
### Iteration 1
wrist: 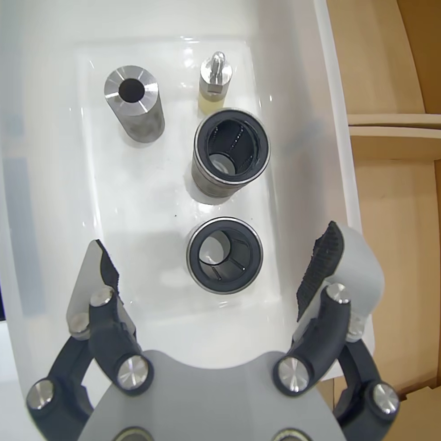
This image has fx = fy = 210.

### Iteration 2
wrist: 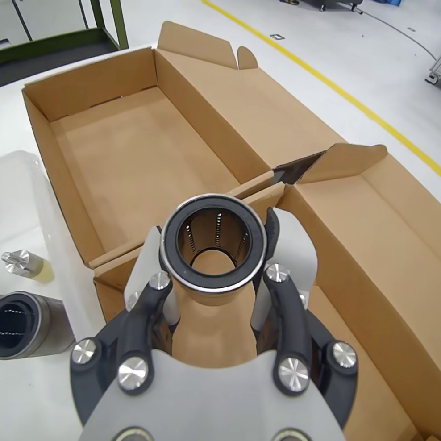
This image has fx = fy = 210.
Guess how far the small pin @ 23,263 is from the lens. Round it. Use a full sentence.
Along the camera's viewing axis, the small pin @ 23,263 is 20 cm out.
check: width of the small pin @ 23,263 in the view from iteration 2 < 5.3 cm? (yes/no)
Yes
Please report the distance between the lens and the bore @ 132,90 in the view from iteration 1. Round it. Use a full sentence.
Seen from the camera, the bore @ 132,90 in the view from iteration 1 lies at a depth of 15 cm.
